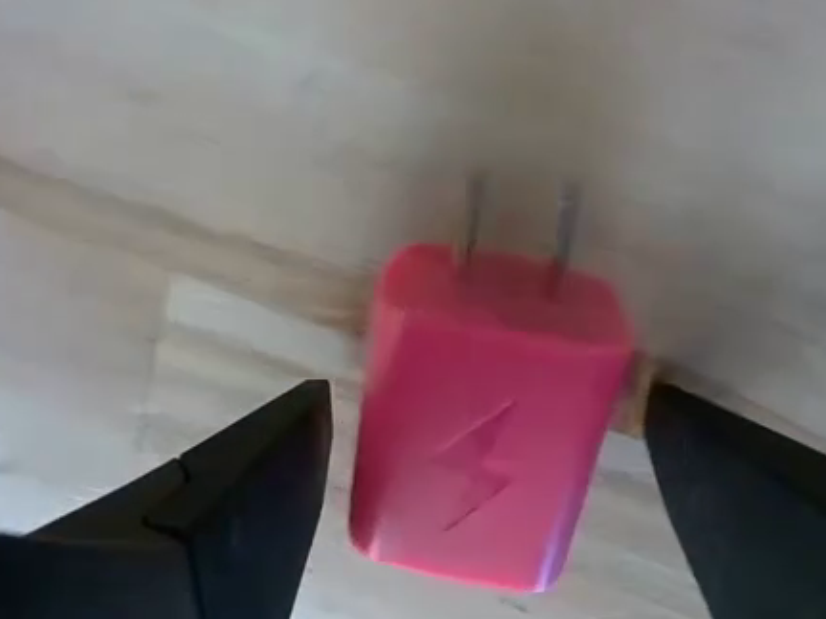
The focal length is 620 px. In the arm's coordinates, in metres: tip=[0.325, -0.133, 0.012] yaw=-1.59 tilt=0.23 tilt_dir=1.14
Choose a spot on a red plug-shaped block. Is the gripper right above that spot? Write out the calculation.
Red plug-shaped block: at (483, 424)
Going straight down, the gripper lands at: (496, 423)
Offset right in the picture ≈ 0.001 m
Offset up in the picture ≈ 0.010 m
Picture right, in the arm's axes = (cos(yaw), sin(yaw)) = (cos(-1.59), sin(-1.59)) = (-0.019, -1.000)
Picture up, in the arm's axes = (-sin(yaw), cos(yaw)) = (1.000, -0.019)
Move = offset right × picture right + offset up × picture up = 0.001 × (-0.019, -1.000) + 0.010 × (1.000, -0.019) = (0.010, -0.001) m
Target = tip + move = (0.325, -0.133) + (0.010, -0.001) = (0.335, -0.134) m
Length of the move = √(0.010² + (-0.001)²) = 0.010 m
Lined up (within 0.02 m)? 0.010 < 0.02, so yes
